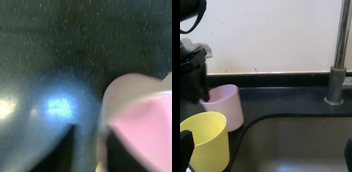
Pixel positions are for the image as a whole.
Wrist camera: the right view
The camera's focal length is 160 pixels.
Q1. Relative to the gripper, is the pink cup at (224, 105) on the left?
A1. Yes.

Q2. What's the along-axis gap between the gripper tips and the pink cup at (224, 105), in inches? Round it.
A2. 7 in.

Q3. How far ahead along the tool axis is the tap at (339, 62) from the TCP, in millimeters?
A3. 313 mm.

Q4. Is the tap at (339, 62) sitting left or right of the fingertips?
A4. Right.

